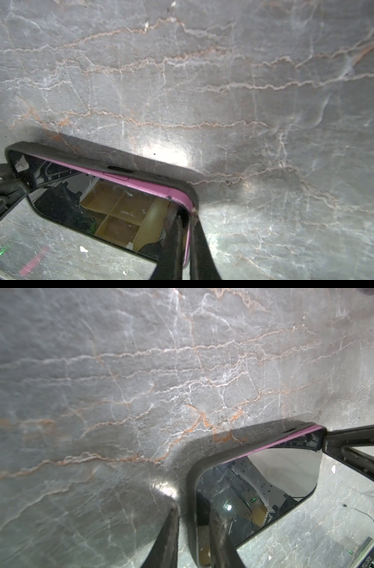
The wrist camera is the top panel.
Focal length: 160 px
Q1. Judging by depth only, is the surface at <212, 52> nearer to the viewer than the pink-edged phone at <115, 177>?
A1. Yes.

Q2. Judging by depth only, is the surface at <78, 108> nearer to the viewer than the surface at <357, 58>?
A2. No.

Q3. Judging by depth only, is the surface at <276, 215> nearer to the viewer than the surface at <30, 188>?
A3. Yes.

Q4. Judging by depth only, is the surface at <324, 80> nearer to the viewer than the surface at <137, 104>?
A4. Yes.

